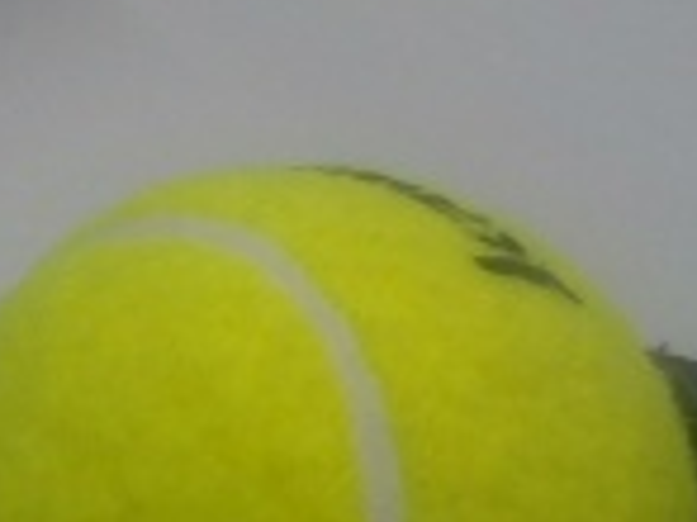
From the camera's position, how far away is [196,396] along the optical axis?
0.066 meters

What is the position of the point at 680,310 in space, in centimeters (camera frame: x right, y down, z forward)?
(5.9, 1.0, 19.9)

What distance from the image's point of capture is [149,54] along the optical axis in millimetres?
241

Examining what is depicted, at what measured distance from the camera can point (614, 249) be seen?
0.687ft

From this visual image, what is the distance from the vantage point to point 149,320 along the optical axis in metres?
0.070

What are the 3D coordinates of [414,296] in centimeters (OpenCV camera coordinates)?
(0.4, 0.3, 7.2)

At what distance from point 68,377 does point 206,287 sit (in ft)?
0.038

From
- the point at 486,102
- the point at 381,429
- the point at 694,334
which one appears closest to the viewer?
the point at 381,429

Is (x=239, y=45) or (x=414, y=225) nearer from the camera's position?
(x=414, y=225)

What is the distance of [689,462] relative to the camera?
8.4cm

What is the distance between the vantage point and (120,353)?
6.9cm

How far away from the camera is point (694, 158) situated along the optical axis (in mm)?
231

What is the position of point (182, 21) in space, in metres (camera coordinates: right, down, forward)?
(-0.041, -0.058, 0.252)

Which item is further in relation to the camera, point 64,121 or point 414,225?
point 64,121

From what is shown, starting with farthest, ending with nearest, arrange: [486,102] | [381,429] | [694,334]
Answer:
[486,102] > [694,334] > [381,429]

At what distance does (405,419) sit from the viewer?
67 millimetres

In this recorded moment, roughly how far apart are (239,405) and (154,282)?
12mm

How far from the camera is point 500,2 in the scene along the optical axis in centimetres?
26.8

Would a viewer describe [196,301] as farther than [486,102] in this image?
No

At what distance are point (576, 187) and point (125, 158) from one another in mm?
93
